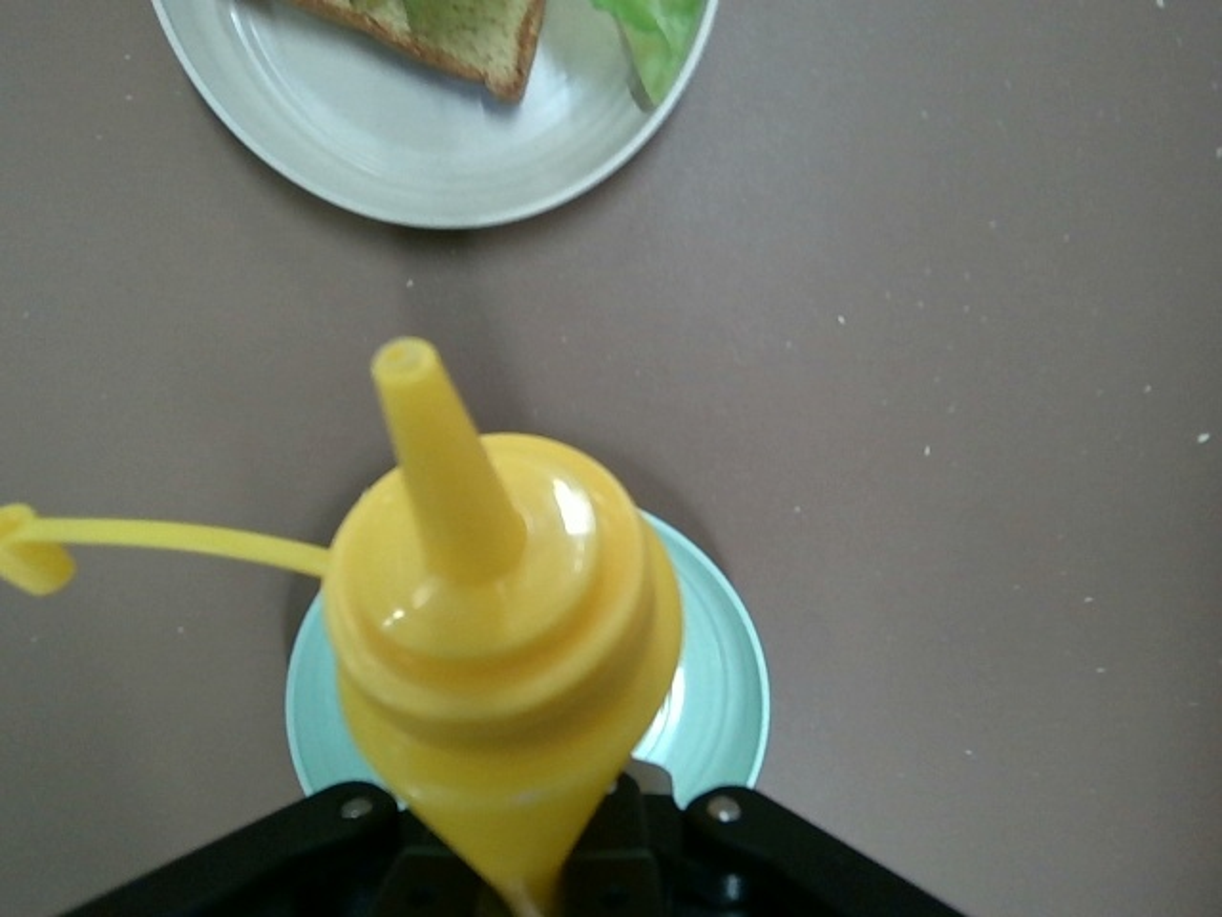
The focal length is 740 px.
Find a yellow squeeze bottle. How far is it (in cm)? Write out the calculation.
Pixel: (503, 593)
Edge pixels: (388, 783), (561, 445)
Apparent size = sqrt((561 - 388)^2 + (783 - 445)^2) = 380 px
Real size: about 5.3 cm
Depth = focal length * real size / apparent size = 740 * 5.3 / 380 = 10.3 cm
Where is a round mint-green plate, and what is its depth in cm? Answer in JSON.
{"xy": [707, 734], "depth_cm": 32.8}
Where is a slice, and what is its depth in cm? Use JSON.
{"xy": [478, 39], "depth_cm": 25.9}
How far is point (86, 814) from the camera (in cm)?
33.1
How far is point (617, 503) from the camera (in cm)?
11.0
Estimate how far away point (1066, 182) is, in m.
0.301
